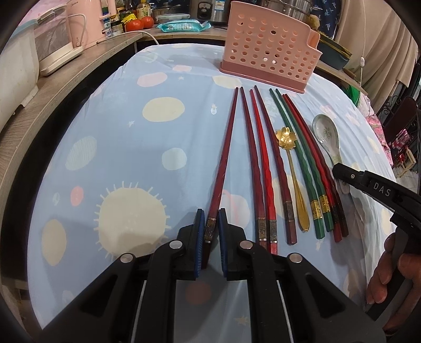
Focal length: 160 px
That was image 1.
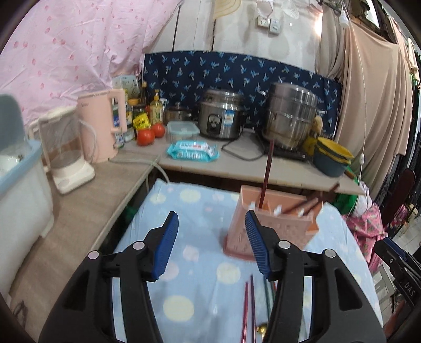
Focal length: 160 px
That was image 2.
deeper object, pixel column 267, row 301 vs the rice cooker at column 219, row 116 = the rice cooker at column 219, row 116
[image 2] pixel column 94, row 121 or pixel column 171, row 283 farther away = pixel column 94, row 121
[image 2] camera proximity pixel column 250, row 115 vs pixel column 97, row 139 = pixel column 97, row 139
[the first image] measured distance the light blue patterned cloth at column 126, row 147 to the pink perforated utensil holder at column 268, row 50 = 10.6 inches
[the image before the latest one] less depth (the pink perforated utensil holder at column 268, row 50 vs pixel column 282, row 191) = pixel column 282, row 191
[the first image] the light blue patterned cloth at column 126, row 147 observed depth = 5.9 inches
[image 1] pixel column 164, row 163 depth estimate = 5.7 inches
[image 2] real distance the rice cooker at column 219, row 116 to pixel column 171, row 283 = 28.2 inches
